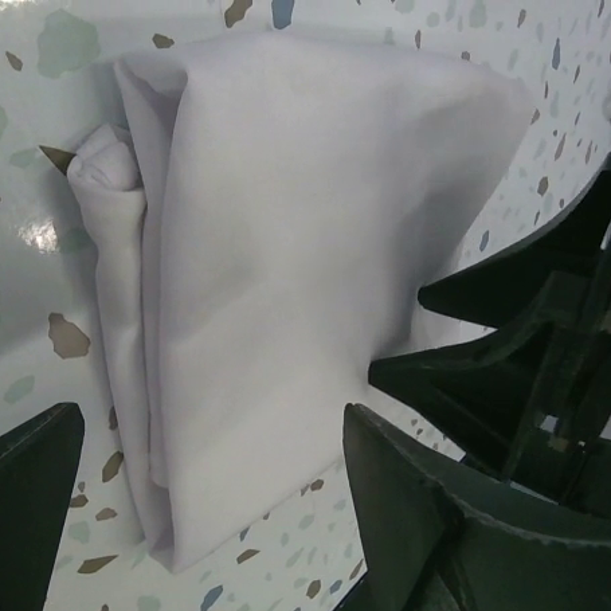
[request] Would lining up on the white cloth at x=318, y=173 mean heading right?
[reply] yes
[request] How far forward must the end effector still travel before its fingertips come level with the white cloth at x=318, y=173? In centimeters, please.
[reply] 9.8 cm in the pointing direction.
